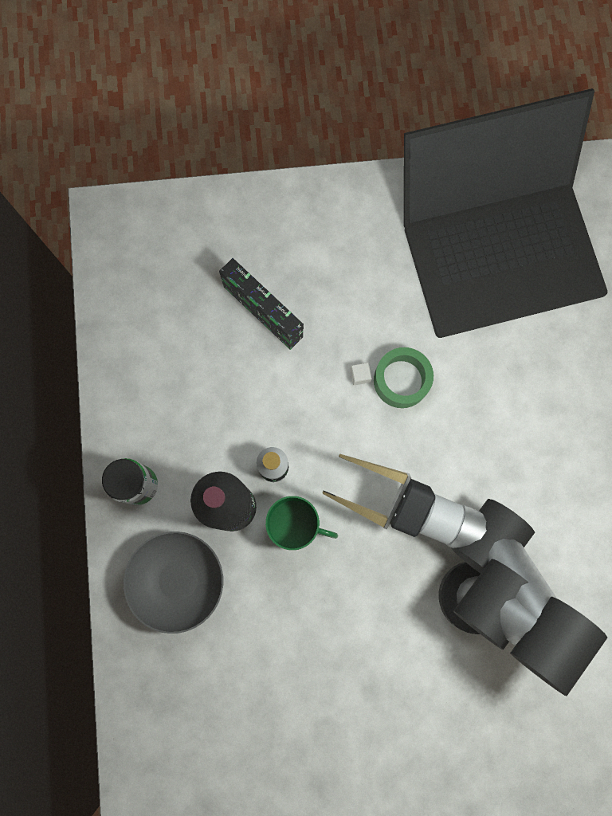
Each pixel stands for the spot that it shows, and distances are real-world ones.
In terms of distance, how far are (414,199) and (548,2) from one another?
1389 millimetres

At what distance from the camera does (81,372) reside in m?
1.454

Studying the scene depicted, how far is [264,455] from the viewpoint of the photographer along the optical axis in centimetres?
131.1

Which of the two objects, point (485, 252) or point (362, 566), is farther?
point (485, 252)

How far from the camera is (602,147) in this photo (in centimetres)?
154.1

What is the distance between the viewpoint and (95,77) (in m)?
2.330

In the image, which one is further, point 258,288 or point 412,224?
point 412,224

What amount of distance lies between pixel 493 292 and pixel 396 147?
99.7 centimetres

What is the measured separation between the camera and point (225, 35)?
7.736ft

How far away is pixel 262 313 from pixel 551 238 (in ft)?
1.919

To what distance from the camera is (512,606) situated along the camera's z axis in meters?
1.162

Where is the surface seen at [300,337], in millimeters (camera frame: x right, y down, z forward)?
(-11, -132, 1447)

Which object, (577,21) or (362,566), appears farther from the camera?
(577,21)

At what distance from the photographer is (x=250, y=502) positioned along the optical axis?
124.9 cm

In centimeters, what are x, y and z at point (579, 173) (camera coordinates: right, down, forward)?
(54.3, -46.6, 153.1)

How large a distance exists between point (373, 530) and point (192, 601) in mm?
349

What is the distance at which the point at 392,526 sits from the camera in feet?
4.130

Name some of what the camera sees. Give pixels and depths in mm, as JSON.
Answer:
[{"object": "bowl", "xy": [173, 582], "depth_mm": 1384}]
